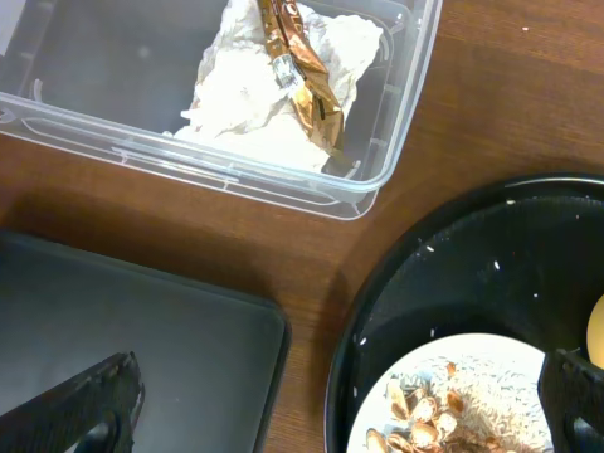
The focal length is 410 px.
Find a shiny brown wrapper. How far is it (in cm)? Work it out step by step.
Location: (300, 69)
Endpoints: (291, 91), (328, 74)
Apparent size = √((328 - 291)² + (91 - 74)²) = 41 px
True size ≈ 2.9 cm
Depth = focal length × true size / apparent size = 410 × 2.9 / 41 = 29.0 cm
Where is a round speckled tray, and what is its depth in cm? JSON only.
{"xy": [503, 266], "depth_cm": 31.9}
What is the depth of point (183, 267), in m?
0.32
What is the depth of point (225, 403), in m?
0.30
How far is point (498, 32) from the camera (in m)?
0.35
